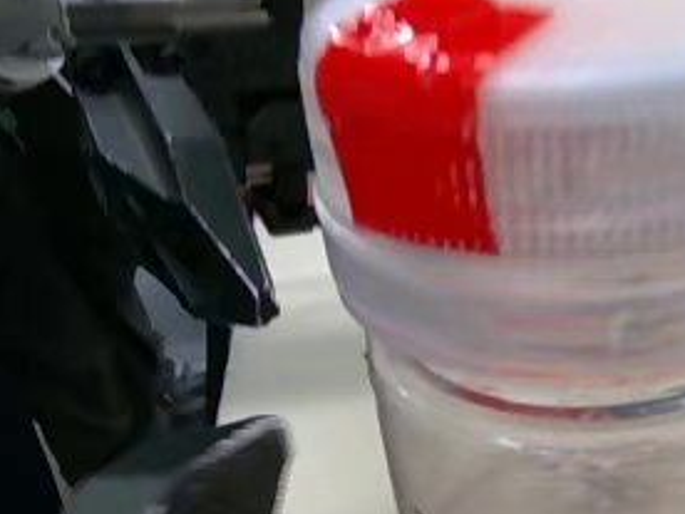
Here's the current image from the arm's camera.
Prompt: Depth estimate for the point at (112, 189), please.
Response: I'd say 16.1cm.

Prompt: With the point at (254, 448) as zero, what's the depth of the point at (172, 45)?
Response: Roughly 8.1cm.

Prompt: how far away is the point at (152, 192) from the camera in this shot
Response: Depth: 14.7cm.

